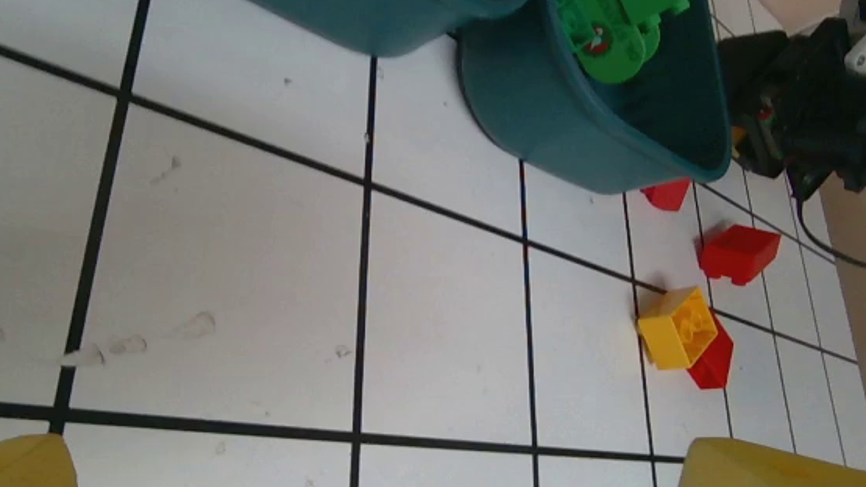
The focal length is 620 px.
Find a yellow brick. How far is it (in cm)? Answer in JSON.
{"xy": [677, 328], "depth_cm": 34.4}
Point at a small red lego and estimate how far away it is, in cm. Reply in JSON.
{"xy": [737, 255], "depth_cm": 41.8}
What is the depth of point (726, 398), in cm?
40.2
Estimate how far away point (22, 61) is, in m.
0.182
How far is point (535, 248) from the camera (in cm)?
31.5
